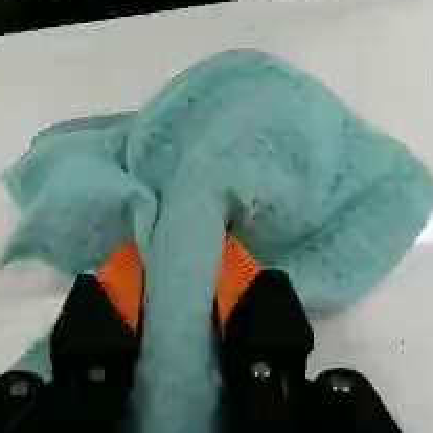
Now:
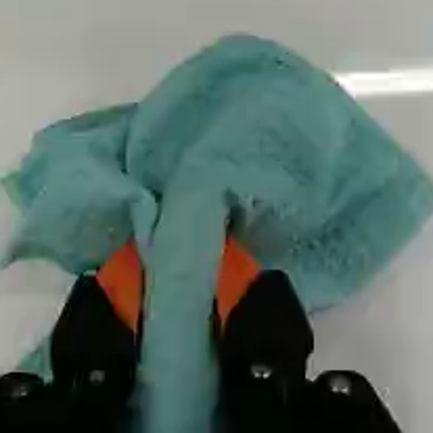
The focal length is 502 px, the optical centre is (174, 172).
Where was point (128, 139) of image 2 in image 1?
moved
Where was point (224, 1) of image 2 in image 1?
hidden
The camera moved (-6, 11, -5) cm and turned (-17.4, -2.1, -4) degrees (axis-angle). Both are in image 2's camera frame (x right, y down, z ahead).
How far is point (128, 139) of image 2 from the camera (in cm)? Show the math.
Same point in image 1: it moved, so can't triangulate
Estimated depth ≈ 18.3 cm
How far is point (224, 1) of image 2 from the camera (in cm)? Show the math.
Same point in image 1: hidden, so can't triangulate
Estimated depth ≈ 25.5 cm
